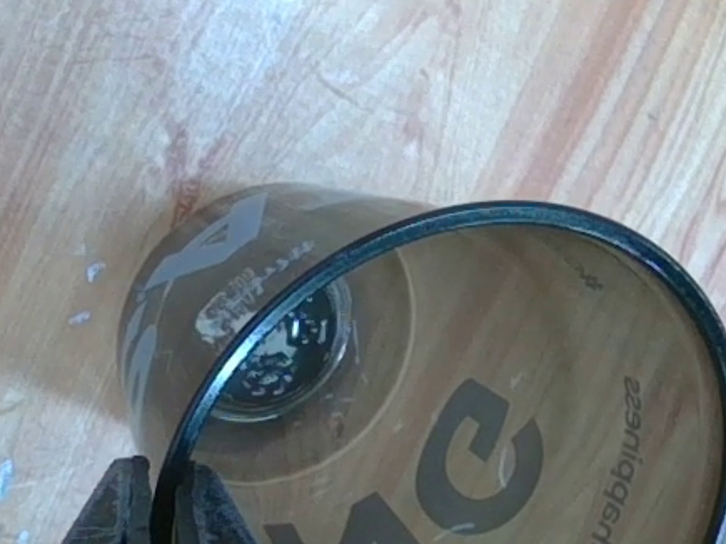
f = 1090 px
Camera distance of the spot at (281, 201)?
191 mm.

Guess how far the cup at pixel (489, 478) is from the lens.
187 mm.

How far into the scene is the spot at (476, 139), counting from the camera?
255 mm.

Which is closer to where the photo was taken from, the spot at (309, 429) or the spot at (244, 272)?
The spot at (244, 272).

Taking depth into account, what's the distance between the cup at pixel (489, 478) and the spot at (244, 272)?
60 mm.

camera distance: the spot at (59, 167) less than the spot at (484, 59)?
Yes.

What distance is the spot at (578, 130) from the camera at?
267 mm.

